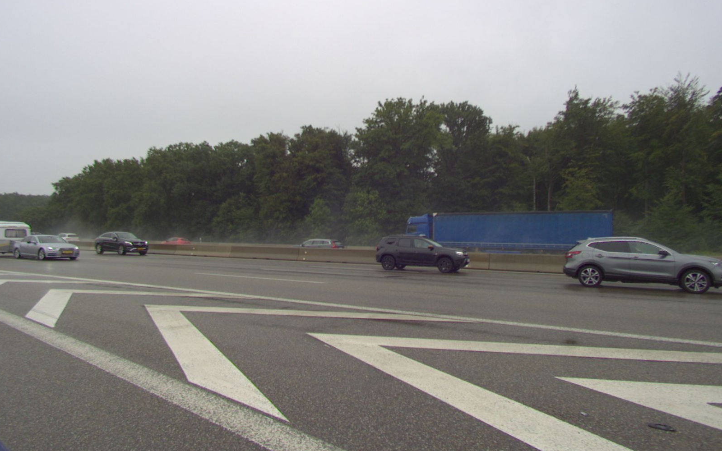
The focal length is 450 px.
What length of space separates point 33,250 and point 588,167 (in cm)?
8021

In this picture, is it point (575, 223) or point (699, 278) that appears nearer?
point (699, 278)

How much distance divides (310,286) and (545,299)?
20.1 ft

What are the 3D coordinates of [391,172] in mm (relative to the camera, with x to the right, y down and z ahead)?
(4785, -8074, 70517)

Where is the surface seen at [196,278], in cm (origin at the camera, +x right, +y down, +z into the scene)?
(-551, 172, 1484)

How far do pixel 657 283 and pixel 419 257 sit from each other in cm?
901

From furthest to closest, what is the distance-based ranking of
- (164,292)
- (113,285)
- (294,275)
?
(294,275)
(113,285)
(164,292)

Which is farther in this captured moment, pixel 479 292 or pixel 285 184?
pixel 285 184

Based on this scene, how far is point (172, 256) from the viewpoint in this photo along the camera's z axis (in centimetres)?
3436

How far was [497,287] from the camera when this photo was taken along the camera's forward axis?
13.5m

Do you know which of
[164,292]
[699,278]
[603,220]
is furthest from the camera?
[603,220]

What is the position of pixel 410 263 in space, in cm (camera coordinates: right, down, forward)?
(224, 167, 2057)

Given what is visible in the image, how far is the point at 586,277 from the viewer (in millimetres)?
14705

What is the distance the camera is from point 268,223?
258 ft

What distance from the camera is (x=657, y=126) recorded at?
7693cm

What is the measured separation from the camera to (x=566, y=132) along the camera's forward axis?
7691 centimetres

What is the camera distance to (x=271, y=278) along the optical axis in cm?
1553

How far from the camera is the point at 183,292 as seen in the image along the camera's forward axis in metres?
10.7

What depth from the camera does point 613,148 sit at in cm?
7842

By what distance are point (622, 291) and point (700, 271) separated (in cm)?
206

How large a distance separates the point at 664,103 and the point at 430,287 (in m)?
78.6

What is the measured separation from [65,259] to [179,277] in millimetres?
14460

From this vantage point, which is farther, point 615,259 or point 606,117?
point 606,117
